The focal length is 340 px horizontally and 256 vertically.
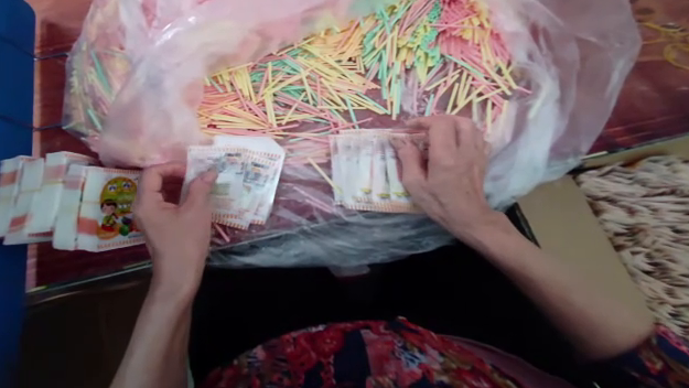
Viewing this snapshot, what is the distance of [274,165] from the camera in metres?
0.37

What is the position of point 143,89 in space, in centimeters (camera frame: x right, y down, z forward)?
(-17.9, -11.8, 26.3)

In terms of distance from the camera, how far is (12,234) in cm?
29.5

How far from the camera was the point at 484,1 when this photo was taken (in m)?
0.39

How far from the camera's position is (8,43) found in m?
0.30

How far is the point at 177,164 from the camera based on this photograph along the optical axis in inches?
12.42

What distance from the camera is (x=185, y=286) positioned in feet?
0.96

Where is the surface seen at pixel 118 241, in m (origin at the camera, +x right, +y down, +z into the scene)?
(-0.223, 0.065, 0.335)

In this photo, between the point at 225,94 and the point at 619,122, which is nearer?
the point at 225,94

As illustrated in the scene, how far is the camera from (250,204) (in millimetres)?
372

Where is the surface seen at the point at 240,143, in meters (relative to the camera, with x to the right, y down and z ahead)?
(-0.114, -0.072, 0.367)

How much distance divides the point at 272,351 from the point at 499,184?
30.8cm

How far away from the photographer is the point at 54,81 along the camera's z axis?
0.37 metres

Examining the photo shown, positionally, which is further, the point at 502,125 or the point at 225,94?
the point at 502,125

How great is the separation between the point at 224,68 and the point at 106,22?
5.93 inches

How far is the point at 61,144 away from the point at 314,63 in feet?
1.14

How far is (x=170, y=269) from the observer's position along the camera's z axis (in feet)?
0.95

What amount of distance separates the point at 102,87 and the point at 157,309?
0.910 ft

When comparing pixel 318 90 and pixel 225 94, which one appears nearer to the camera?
pixel 225 94

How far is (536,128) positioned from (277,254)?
340 millimetres

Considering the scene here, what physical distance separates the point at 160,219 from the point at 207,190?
5.6cm
